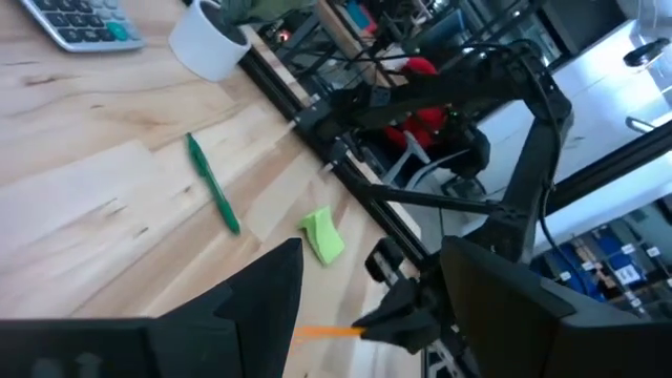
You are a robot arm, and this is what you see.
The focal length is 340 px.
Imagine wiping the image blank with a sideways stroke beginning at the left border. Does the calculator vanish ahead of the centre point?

yes

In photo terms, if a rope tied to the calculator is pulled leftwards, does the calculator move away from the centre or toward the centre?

away from the centre

